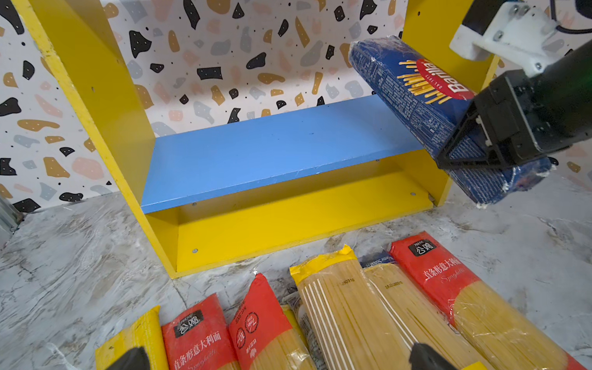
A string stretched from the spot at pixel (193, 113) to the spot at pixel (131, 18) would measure 19 centimetres.
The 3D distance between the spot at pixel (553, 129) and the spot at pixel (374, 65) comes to 21 centimetres.
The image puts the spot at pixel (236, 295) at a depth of 38 centimetres.
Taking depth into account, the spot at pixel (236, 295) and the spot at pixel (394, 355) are 24 centimetres apart.
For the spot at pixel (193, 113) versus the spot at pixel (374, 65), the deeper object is the spot at pixel (193, 113).
